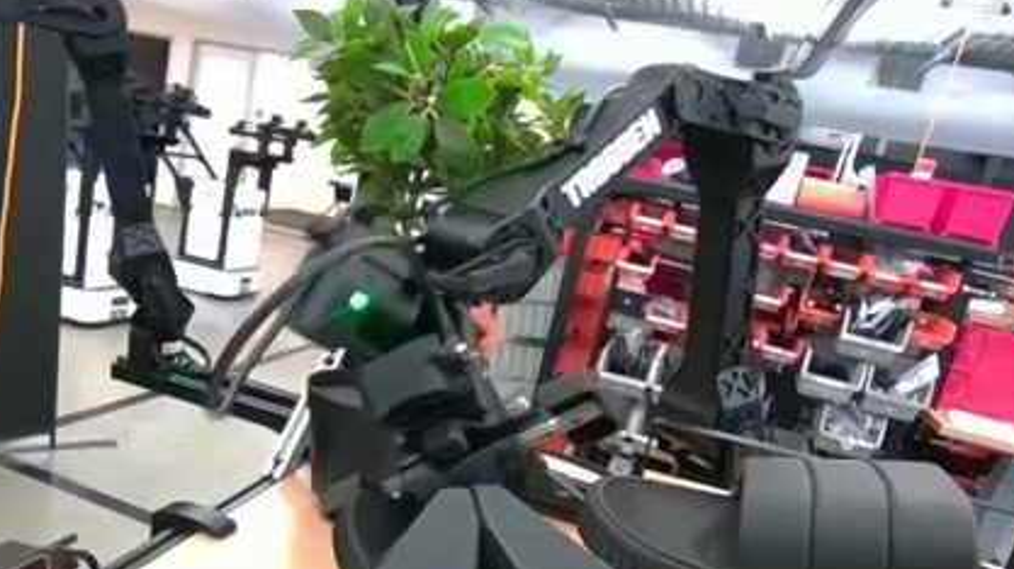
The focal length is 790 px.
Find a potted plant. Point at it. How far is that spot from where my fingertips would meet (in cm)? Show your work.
Where the fingertips would meet: at (472, 518), depth ≈ 10.9 cm
Potted plant: at (441, 105), depth ≈ 53.7 cm
Ahead = object depth - fingertip depth = 53.7 - 10.9 = 42.8 cm
Right of the fingertips ≈ 2.1 cm
Down from the fingertips ≈ -21.0 cm
Total distance = √(ahead² + right² + down²) = √(42.8² + 2.1² + (-21.0)²) = 47.7 cm
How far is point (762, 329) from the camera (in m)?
1.913
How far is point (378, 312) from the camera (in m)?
0.459
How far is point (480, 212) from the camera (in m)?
0.529
